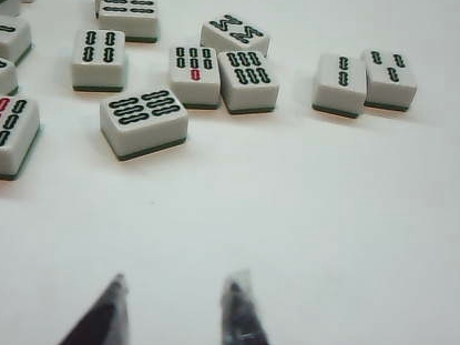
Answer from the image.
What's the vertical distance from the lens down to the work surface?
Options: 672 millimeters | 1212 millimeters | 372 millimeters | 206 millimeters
206 millimeters
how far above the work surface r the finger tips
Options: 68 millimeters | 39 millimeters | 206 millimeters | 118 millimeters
118 millimeters
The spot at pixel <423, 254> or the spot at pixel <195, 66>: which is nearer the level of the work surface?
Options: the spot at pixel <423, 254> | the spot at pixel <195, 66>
the spot at pixel <423, 254>
